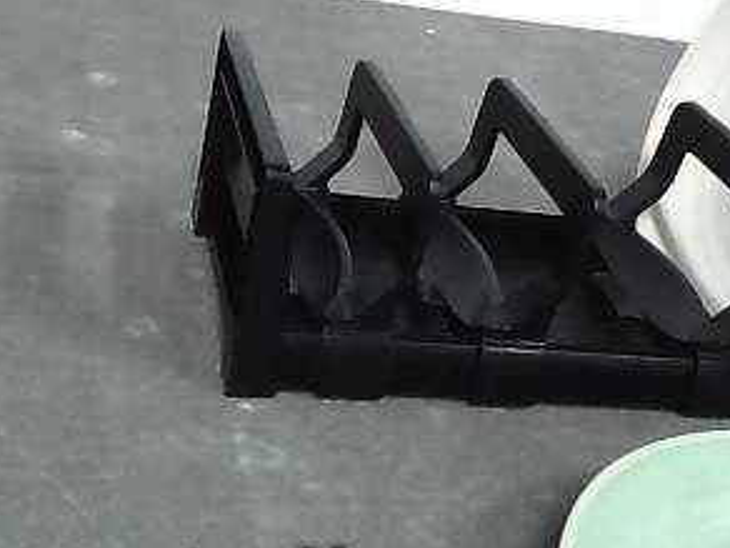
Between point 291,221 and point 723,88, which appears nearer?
point 291,221

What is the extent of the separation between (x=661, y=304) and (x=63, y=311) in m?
0.216

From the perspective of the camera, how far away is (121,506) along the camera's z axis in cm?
29.8

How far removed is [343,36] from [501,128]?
0.281 m

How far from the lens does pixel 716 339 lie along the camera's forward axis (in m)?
0.403

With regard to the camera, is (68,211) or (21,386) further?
(68,211)

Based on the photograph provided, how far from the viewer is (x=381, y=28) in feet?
2.357

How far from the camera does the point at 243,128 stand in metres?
0.373

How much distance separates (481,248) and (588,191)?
5.5 centimetres

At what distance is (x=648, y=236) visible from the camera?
18.80 inches

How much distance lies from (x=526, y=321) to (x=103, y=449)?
0.155 metres

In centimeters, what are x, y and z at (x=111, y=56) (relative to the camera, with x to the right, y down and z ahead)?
(-12.8, -10.9, 57.8)

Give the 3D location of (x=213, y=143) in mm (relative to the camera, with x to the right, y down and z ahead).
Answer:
(-57, -49, 431)

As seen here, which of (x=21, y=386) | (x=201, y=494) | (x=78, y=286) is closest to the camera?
(x=201, y=494)

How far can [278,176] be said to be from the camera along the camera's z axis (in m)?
0.334

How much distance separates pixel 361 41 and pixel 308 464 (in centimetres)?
40.7

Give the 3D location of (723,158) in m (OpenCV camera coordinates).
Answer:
(0.133, -0.042, 0.433)

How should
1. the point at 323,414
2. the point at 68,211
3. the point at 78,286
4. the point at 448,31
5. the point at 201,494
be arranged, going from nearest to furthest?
the point at 201,494 → the point at 323,414 → the point at 78,286 → the point at 68,211 → the point at 448,31

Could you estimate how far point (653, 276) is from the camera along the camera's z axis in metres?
0.440

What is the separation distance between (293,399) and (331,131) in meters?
0.230

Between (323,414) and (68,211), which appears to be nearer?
(323,414)

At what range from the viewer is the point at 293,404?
35.6cm

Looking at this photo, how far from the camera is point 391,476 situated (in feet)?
1.100
